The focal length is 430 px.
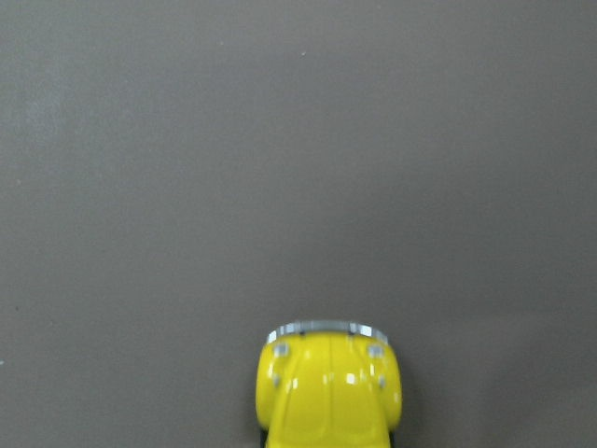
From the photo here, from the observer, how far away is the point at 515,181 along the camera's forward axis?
174 millimetres

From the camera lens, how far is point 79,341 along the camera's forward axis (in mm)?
167

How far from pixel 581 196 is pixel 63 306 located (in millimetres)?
209

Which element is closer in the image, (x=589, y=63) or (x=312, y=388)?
(x=312, y=388)

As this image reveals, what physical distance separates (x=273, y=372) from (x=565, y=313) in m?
0.114

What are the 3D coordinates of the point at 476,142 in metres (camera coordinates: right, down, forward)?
(0.072, -0.034, 0.177)

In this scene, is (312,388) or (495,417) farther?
(495,417)

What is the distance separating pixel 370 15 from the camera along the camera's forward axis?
0.613 feet

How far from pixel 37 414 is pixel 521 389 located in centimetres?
18.2

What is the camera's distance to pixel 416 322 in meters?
0.165

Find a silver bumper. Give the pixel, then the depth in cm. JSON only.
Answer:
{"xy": [319, 329], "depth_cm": 16.4}

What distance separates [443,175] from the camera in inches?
6.87

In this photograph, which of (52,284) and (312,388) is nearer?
(312,388)

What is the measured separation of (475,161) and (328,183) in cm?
6.0

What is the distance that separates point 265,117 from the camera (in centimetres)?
18.0

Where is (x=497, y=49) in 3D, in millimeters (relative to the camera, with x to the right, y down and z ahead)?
(84, -74, 183)

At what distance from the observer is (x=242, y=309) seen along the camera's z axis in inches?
6.59

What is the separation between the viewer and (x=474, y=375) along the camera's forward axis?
162 mm
